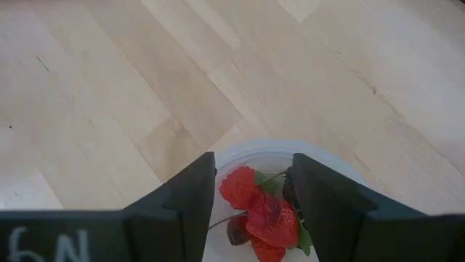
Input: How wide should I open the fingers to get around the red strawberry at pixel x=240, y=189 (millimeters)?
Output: approximately 25 millimetres
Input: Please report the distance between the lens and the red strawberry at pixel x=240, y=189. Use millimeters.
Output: approximately 161 millimetres
